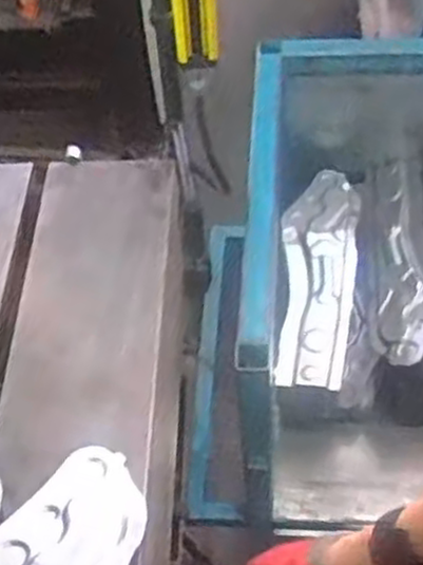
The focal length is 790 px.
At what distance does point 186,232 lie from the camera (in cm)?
110.8

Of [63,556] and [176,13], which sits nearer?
[63,556]

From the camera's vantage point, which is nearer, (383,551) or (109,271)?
(383,551)

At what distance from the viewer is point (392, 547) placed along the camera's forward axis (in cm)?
57.4

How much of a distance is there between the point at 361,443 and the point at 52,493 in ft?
2.35

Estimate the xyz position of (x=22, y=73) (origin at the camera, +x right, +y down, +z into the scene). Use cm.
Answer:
(-59.8, -64.9, 262.5)

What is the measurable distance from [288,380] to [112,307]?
0.35 m

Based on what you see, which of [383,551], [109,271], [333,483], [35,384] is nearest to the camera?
[383,551]

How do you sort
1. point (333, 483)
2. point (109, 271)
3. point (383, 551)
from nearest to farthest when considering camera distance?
point (383, 551), point (109, 271), point (333, 483)

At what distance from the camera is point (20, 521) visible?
2.072 feet

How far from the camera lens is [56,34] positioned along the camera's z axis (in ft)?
8.27

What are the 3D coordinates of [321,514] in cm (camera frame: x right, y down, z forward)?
(16.9, 35.7, 117.6)

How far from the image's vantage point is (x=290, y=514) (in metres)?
1.18

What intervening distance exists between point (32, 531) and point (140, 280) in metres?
0.39

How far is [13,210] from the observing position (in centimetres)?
100.6

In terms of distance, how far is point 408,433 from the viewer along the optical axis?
1256 millimetres

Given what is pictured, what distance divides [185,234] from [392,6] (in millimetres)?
1430

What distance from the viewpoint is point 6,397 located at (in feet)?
2.77

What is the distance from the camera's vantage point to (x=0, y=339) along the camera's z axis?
2.951 ft

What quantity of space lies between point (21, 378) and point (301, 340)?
0.50 metres

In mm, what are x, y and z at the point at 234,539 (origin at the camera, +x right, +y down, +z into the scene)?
(36, 400, 1189)

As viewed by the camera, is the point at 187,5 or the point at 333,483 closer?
the point at 187,5

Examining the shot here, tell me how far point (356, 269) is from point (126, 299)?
490mm
